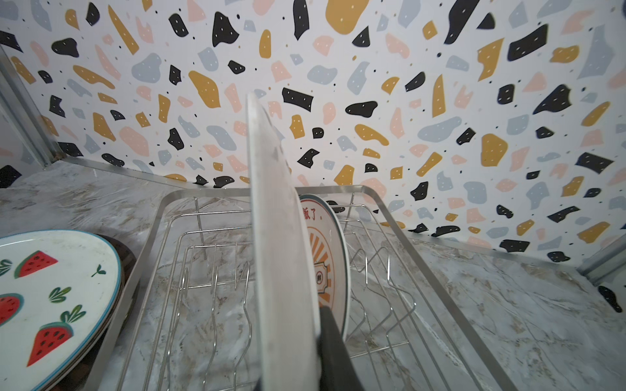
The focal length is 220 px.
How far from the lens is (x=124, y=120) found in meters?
0.43

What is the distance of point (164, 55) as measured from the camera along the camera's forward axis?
1.164 feet

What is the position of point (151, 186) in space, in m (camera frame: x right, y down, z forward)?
(-0.318, -0.014, 0.444)

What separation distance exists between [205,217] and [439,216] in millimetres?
474

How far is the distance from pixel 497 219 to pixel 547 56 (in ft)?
0.91

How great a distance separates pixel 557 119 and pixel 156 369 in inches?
24.67

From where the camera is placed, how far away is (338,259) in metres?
0.18

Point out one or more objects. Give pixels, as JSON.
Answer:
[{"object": "silver wire dish rack", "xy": [162, 217]}, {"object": "watermelon plate", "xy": [44, 291]}, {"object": "upright orange sunburst plate", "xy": [281, 270]}]

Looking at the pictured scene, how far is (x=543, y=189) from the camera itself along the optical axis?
0.40 m

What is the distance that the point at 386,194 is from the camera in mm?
454

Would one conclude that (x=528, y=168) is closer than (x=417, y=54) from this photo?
No

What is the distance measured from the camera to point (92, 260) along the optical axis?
0.931 ft

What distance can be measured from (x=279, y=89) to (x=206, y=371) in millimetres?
374

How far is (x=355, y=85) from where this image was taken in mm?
348

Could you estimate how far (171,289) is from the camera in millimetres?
302

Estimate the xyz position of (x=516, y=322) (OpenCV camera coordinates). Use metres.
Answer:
(0.331, 0.191, 0.346)

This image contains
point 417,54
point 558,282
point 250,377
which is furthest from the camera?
point 558,282

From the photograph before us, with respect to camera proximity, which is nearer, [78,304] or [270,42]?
[78,304]
